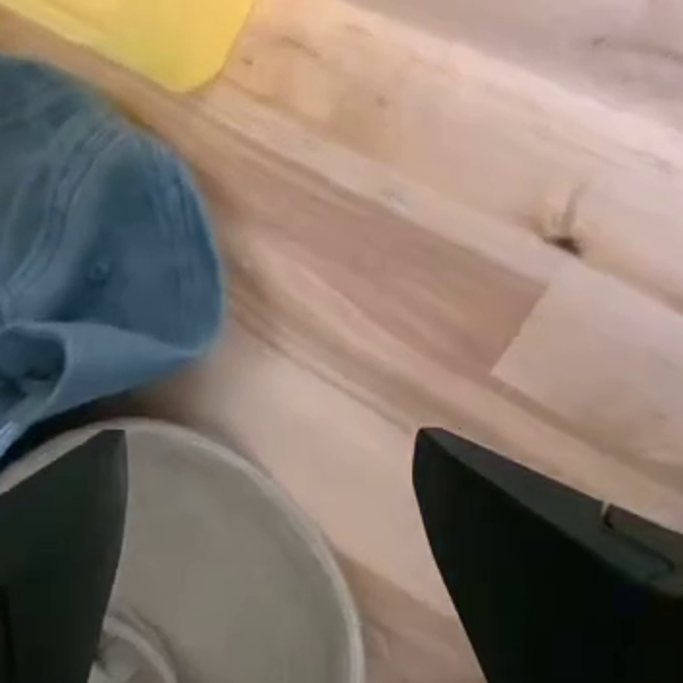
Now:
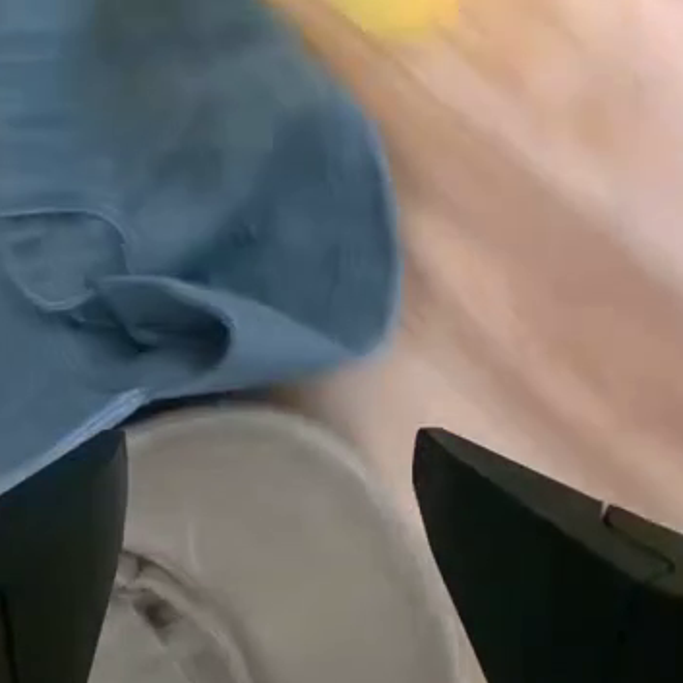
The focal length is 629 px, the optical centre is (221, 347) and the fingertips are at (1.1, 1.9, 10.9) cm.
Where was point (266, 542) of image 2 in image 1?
[170, 548]
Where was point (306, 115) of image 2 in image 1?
[126, 165]
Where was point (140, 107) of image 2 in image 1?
out of view
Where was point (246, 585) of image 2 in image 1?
[164, 597]
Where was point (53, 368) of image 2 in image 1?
out of view
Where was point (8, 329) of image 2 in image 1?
out of view
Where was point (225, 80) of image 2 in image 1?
[54, 150]
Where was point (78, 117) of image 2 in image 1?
out of view
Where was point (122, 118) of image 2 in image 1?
out of view
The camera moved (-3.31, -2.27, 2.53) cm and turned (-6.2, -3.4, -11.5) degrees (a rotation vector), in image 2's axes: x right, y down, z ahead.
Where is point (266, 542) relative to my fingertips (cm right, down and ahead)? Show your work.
Same point in image 1: (170, 548)
Lens distortion: small
With the camera's turn undone = (170, 548) rotated by (6.2, 3.4, 11.5) degrees = (177, 465)
Disparity in x = 177 - 266 = -89 px
Pixels from centre = 177 - 221 = -44 px
Depth = (focal length * move right - pixels from centre * move ahead) / disparity = (629 * (-3.31) - (-44) * 2.53) / (-89) = (-2081.99 - (-111.32)) / (-89) = -1970.67 / (-89) = 22.1 cm
Right of the camera = (x - centre x) * depth / focal length = (266 - 221) * 22.1 / 629 = 1.6 cm
Down from the camera = (y - centre y) * depth / focal length = (542 - 347) * 22.1 / 629 = 6.9 cm
From the fingertips = (right, down, depth) - fingertips = (1.6, 6.9, 22.1) - (1.1, 1.9, 10.9) = (0.5, 5.0, 11.2) cm
Between the fingers? no
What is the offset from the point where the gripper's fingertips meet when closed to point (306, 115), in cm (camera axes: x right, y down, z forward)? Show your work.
Same point in image 1: (126, 165)
Lens distortion: small
With the camera's turn undone = (126, 165) rotated by (6.2, 3.4, 11.5) degrees = (207, 78)
Disparity in x = 207 - 306 = -99 px
Pixels from centre = 207 - 221 = -14 px
Depth = (focal length * move right - pixels from centre * move ahead) / disparity = (629 * (-3.31) - (-14) * 2.53) / (-99) = (-2081.99 - (-35.42)) / (-99) = -2046.57 / (-99) = 20.7 cm
Right of the camera = (x - centre x) * depth / focal length = (306 - 221) * 20.7 / 629 = 2.8 cm
Down from the camera = (y - centre y) * depth / focal length = (115 - 347) * 20.7 / 629 = -7.6 cm
From the fingertips = (right, down, depth) - fingertips = (2.8, -7.6, 20.7) - (1.1, 1.9, 10.9) = (1.7, -9.5, 9.8) cm
Between the fingers? no
